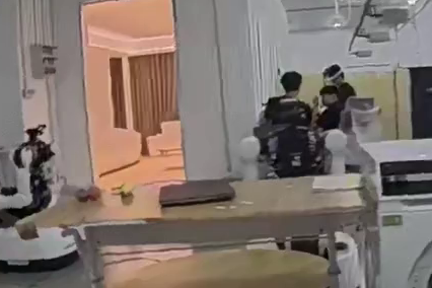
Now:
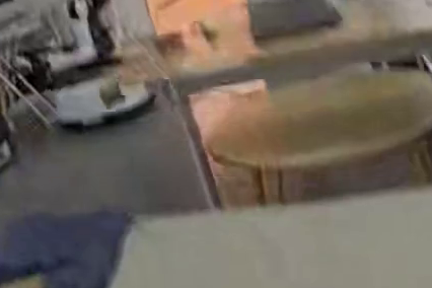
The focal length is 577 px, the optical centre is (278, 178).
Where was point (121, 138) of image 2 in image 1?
[39, 283]
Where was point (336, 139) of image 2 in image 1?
out of view
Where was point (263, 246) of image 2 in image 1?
out of view
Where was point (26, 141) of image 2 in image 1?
out of view
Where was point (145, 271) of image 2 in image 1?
out of view
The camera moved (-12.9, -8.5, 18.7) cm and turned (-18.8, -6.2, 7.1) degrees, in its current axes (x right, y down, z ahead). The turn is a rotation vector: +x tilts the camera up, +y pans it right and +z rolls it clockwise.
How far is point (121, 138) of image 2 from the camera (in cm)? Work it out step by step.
Match in image 1: (39, 283)
Lens distortion: too large to triangulate
Depth by eye ≈ 339.0 cm
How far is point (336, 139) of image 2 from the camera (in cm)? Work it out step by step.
Match in image 1: out of view, so can't triangulate
Depth by eye ≈ 154.6 cm
